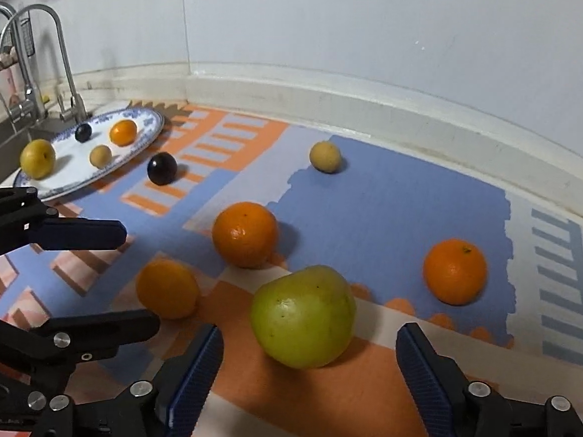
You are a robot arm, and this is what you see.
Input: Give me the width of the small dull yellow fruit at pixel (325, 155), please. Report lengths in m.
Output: 0.028
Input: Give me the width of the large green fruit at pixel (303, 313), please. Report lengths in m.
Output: 0.047
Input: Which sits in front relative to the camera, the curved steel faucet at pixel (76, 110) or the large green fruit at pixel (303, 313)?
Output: large green fruit
